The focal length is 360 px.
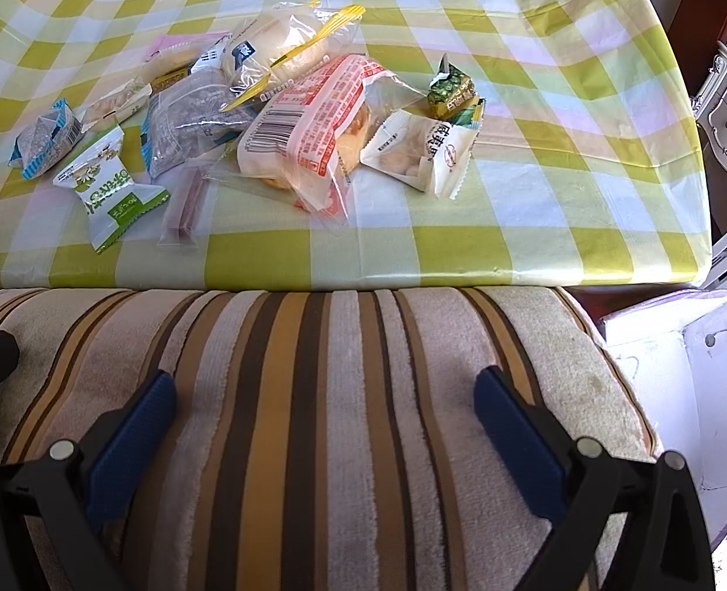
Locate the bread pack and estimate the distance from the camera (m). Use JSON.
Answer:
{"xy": [321, 127], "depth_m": 0.159}

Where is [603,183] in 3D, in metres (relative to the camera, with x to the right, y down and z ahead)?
(0.203, -0.088, 0.241)

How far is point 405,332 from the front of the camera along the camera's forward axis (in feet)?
0.445

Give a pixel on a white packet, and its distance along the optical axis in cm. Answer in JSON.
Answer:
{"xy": [423, 151], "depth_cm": 19.2}

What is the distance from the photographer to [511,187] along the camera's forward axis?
22.3 centimetres

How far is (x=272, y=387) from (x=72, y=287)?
6.20 inches

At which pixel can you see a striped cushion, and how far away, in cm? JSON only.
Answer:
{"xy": [327, 414], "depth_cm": 10.7}

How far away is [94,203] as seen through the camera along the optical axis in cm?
16.3

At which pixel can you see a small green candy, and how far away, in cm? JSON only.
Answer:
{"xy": [450, 89], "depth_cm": 21.4}

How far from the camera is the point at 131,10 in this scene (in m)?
0.310

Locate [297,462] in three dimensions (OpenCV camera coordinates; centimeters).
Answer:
(-1.8, 4.8, 9.5)

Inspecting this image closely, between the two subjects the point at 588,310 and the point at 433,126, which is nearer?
the point at 433,126

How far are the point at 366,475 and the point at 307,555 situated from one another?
2.9 cm

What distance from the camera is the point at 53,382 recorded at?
0.323 feet

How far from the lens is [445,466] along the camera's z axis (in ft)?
0.313

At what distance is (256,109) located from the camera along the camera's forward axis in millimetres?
186

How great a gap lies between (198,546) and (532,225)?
9.18 inches

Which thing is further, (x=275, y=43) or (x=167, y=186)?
(x=167, y=186)

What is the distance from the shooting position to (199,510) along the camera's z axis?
3.12 inches

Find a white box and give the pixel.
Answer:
(689, 385)

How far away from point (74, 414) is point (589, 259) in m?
0.285

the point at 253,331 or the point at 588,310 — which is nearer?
the point at 253,331
